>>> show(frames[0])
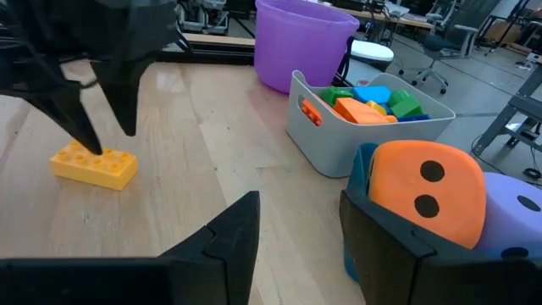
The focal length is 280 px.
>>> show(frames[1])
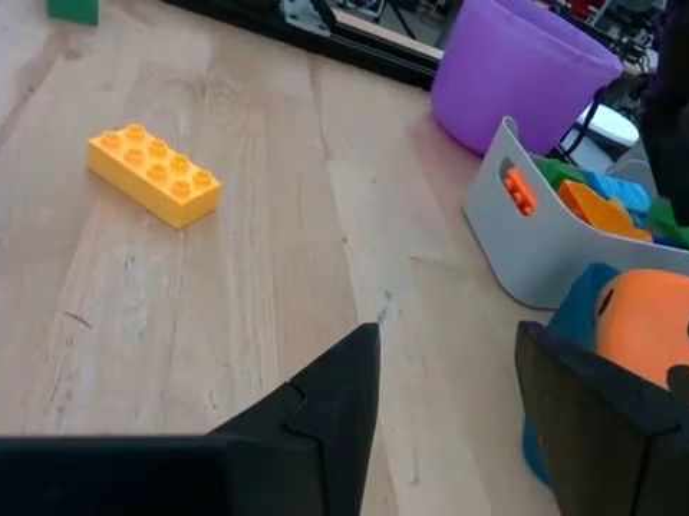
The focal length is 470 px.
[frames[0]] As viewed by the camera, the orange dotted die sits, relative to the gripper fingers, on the right.
